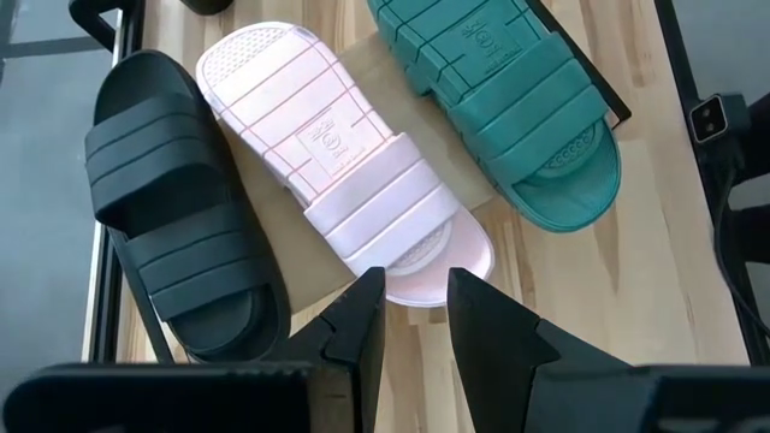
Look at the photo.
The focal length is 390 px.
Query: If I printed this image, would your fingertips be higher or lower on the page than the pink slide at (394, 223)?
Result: Lower.
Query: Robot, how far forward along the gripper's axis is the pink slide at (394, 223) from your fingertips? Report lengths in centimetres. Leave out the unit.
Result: 16.5
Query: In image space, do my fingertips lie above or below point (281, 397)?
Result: Above.
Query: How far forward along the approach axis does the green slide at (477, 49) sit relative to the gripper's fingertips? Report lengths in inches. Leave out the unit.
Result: 8.9
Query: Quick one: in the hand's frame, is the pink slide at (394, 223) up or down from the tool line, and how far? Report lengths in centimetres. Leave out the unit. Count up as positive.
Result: -4.2
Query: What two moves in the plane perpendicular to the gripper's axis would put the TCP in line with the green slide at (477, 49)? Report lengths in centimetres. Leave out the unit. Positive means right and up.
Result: [5.7, 7.6]
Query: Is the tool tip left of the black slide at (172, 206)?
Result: No.
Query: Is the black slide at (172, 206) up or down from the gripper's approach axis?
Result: down
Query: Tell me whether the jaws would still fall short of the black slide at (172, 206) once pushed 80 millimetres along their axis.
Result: Yes.
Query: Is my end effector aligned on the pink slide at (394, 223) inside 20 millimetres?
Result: No.
